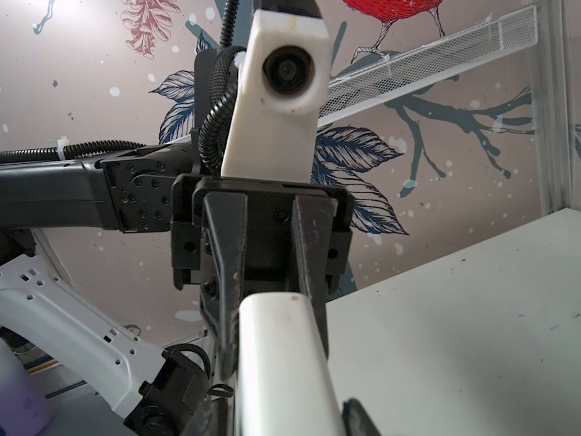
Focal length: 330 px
> Determine whether the spot at (572, 23) or the spot at (113, 170) is closer to the camera.
the spot at (113, 170)
> What distance separates the spot at (562, 330) from the camera? No need to be exact. Say it as you would aloud.
forty-three centimetres
> Does the spot at (44, 205) lie farther from the camera than the spot at (209, 15)?
nope
> I need the actual distance from the spot at (209, 15) to the spot at (562, 330), not the on-screen one. No need to be exact. Say it as you would aloud.
sixty-nine centimetres
> Tell me the distance from the viewpoint to the spot at (14, 256). No need to be exact. Say it as you would aloud.
thirty-three centimetres
> What's the camera's distance to the spot at (421, 241)? No need to be exact. Say it as you would aloud.
seventy-three centimetres
